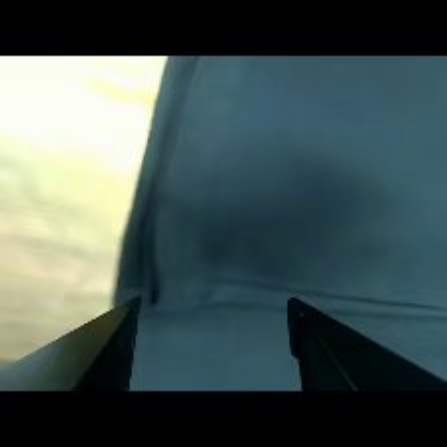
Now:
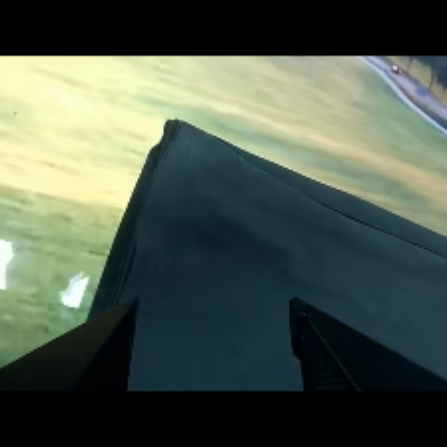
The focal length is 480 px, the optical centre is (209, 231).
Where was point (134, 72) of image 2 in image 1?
out of view
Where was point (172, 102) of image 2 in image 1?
out of view
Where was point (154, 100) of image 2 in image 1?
out of view
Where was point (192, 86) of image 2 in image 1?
out of view
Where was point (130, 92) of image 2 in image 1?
out of view
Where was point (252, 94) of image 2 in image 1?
out of view
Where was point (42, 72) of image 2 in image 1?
out of view
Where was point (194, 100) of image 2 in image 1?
out of view
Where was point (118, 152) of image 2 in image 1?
out of view
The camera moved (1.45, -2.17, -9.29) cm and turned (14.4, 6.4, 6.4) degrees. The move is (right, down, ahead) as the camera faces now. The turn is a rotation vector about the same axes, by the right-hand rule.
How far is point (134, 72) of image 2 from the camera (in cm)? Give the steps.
Same point in image 1: out of view, so can't triangulate
Depth ≈ 28.9 cm
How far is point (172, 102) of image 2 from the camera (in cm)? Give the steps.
Same point in image 1: out of view, so can't triangulate
Depth ≈ 29.8 cm
